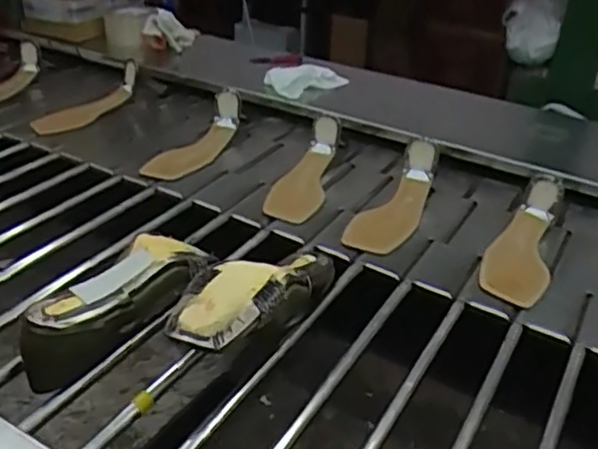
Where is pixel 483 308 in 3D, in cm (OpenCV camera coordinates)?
(20.0, 9.1, 68.5)

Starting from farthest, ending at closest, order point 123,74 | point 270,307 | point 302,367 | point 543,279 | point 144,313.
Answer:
point 123,74 > point 302,367 > point 543,279 > point 144,313 > point 270,307

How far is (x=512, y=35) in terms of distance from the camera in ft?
8.515

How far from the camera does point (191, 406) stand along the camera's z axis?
0.759m

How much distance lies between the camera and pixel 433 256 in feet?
2.525

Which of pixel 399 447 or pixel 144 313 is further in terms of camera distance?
pixel 399 447

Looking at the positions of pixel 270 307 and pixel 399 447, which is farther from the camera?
pixel 399 447

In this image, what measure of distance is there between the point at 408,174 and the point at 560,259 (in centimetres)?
22.6

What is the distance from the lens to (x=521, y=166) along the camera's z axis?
95.5cm

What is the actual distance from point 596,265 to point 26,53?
98.3cm

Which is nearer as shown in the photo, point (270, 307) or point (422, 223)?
point (270, 307)

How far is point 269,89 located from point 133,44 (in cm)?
44.2

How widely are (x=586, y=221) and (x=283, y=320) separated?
46.4cm

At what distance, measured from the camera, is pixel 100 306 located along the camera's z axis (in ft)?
1.900

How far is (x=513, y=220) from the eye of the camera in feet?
2.714

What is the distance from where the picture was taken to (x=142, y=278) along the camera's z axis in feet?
2.016

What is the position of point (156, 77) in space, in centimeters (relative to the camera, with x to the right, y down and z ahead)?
(-24.8, -25.4, 109.7)

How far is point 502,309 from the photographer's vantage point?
0.680 metres

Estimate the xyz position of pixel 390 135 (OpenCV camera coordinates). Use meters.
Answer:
(0.147, -0.143, 1.015)

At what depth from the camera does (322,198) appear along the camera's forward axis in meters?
0.859

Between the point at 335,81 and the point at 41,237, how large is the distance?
1.891ft

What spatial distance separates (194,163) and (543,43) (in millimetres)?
2075

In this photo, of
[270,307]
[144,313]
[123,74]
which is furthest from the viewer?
[123,74]
